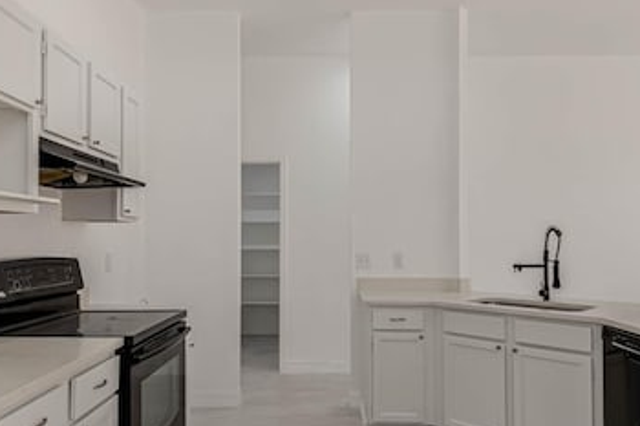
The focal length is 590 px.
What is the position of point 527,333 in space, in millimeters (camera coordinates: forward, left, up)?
(3221, -1141, -666)

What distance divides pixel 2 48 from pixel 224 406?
10.3ft

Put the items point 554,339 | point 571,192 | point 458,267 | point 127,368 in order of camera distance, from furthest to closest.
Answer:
point 571,192
point 458,267
point 554,339
point 127,368

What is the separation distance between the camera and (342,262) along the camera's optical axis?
569 cm

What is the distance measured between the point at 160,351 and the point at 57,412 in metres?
0.84

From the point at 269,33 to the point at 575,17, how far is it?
7.99 feet

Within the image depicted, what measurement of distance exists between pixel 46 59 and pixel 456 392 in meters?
2.86

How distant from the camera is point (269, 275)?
695 cm

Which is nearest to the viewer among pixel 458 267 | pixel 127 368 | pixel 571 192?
pixel 127 368

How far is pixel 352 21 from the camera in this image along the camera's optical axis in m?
4.54

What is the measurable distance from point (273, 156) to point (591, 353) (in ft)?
11.6

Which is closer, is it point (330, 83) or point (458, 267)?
point (458, 267)

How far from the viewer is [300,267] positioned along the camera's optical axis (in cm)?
566

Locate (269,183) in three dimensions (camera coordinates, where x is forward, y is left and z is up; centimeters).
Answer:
(706, 60, 34)

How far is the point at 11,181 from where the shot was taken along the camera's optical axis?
7.11ft

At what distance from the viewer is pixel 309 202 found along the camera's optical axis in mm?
5703

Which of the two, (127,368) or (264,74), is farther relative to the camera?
(264,74)

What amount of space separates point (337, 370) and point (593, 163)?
3.11 m

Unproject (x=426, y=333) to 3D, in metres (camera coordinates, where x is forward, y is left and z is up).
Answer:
(3.79, -0.69, -0.78)

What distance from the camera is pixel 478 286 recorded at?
5575 millimetres

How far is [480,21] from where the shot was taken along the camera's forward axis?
4694mm

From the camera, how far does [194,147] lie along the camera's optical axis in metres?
4.51

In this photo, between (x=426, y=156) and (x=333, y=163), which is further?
(x=333, y=163)
